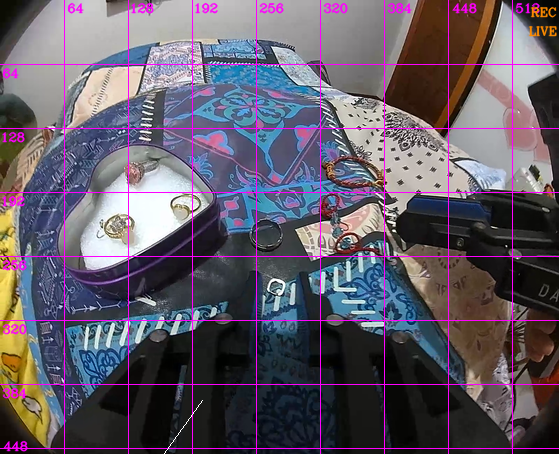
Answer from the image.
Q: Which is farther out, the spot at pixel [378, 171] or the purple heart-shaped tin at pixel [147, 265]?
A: the spot at pixel [378, 171]
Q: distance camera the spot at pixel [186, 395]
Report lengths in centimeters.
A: 4.1 cm
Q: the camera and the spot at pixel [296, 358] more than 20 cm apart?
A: no
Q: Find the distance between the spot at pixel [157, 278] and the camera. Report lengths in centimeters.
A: 9.6 cm
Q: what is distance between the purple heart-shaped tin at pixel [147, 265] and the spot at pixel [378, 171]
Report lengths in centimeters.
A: 21.6 cm
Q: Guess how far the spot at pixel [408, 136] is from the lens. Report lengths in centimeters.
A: 21.0 cm
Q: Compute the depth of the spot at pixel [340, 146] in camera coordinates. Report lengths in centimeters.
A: 21.7 cm
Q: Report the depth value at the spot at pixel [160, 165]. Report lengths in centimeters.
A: 12.6 cm
